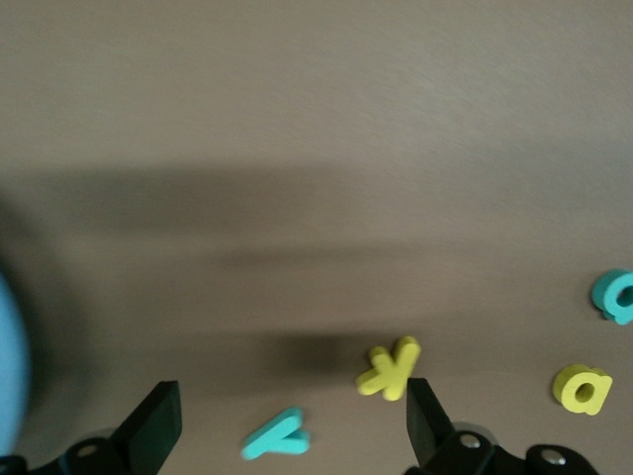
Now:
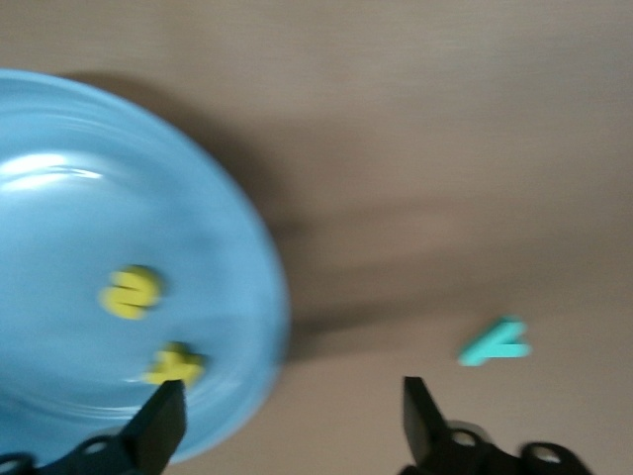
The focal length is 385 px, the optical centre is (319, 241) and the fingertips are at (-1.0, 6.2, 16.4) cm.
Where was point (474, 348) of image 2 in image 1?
[257, 441]
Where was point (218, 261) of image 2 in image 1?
out of view
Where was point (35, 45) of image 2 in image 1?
out of view
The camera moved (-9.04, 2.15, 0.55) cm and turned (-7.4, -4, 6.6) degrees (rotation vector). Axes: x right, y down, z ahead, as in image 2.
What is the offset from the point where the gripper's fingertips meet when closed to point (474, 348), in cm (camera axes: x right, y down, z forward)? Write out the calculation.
Same point in image 1: (257, 441)
Lens distortion: small
Without the rotation = (257, 441) rotated by (7.4, 4, -6.6) degrees = (306, 384)
Parallax in x = 306 - 474 = -168 px
Pixels from centre = 306 - 319 = -13 px
Depth = (focal length · move right - pixels from centre · move ahead) / parallax = (385 · (-9.04) - (-13) · 0.55) / (-168) = (-3480.4 - (-7.15)) / (-168) = -3473.25 / (-168) = 20.7 cm
Right of the camera = (x - centre x) · depth / focal length = (474 - 319) · 20.7 / 385 = 8.3 cm
Down from the camera = (y - centre y) · depth / focal length = (348 - 241) · 20.7 / 385 = 5.8 cm
Offset = (right, down, depth) - fingertips = (8.3, 5.8, 20.7) - (-1.0, 6.2, 16.4) = (9.3, -0.4, 4.3) cm
Between the fingers? no
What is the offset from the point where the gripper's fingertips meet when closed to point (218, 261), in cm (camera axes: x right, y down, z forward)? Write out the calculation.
Same point in image 1: out of view, so can't triangulate
Depth by eye ≈ 18.2 cm
Right of the camera = (x - centre x) · depth / focal length = (218 - 319) · 18.2 / 385 = -4.8 cm
Down from the camera = (y - centre y) · depth / focal length = (261 - 241) · 18.2 / 385 = 0.9 cm
Offset = (right, down, depth) - fingertips = (-4.8, 0.9, 18.2) - (-1.0, 6.2, 16.4) = (-3.8, -5.3, 1.8) cm
Between the fingers? no
